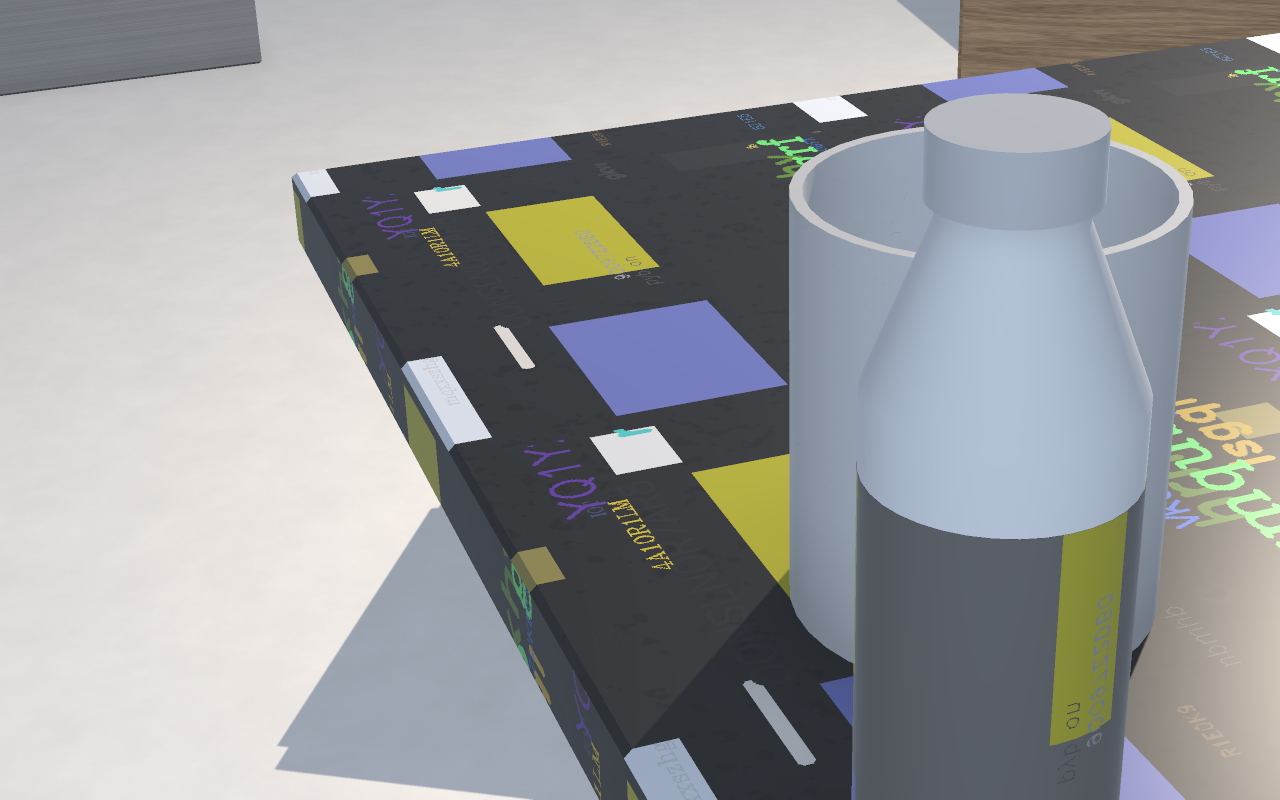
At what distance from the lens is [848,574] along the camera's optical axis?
1.539 feet

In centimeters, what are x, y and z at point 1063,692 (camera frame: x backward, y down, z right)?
(-35.7, 5.0, 7.3)

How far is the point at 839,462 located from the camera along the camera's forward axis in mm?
459

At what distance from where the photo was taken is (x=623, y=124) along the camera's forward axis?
2918mm

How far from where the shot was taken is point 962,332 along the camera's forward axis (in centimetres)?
33.6

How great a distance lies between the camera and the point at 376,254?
71.4 centimetres

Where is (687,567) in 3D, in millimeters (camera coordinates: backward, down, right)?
(-519, 42, 12)

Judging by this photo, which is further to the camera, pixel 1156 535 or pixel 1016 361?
pixel 1156 535

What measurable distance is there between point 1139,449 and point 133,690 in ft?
4.725

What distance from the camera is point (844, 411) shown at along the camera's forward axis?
0.453m

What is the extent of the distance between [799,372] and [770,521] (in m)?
0.081

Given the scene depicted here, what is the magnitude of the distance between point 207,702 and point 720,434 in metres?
1.162

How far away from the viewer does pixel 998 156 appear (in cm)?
32.4

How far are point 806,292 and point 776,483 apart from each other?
0.371 ft

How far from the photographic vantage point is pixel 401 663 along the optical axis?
170.2 cm

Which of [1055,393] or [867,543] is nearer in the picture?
[1055,393]

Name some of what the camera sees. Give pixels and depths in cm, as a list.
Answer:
- bottle (1000, 475): 33.7 cm

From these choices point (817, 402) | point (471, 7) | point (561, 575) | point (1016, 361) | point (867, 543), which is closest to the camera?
point (1016, 361)
